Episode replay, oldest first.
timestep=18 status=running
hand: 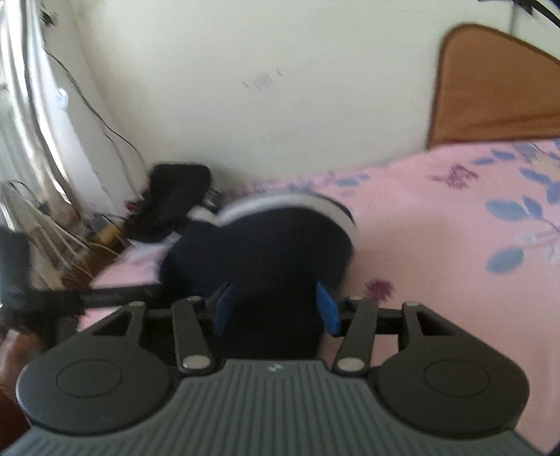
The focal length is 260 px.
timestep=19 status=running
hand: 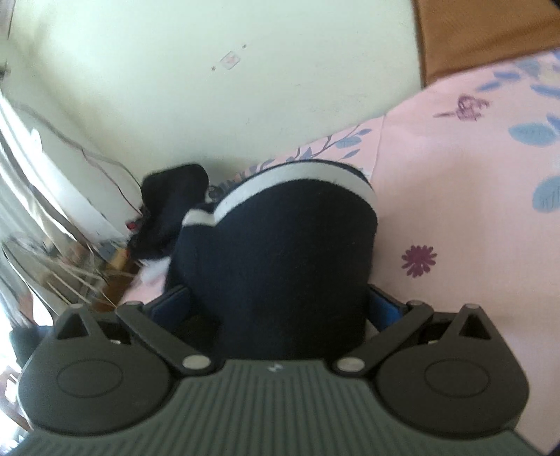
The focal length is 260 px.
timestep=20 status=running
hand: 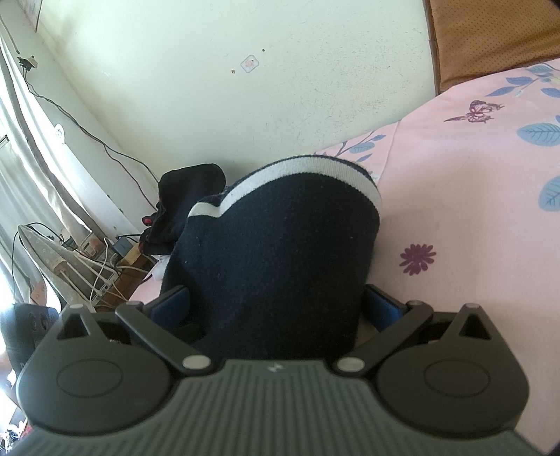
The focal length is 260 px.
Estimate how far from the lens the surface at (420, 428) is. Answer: about 3.4 cm
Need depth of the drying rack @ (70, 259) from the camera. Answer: about 70.1 cm
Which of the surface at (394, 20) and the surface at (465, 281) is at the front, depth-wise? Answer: the surface at (465, 281)
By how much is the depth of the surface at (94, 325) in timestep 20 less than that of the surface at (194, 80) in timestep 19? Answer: 32.1 cm
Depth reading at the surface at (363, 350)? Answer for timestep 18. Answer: about 6.4 cm
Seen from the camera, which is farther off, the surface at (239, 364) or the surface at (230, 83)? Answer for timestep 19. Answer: the surface at (230, 83)
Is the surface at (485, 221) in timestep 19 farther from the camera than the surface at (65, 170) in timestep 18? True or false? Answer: false
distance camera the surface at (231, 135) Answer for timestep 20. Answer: about 48.6 cm
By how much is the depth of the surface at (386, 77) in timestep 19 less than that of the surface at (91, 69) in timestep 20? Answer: 21.6 cm
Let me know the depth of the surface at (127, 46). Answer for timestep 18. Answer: about 45.6 cm
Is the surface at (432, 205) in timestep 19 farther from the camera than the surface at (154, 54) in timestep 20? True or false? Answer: false
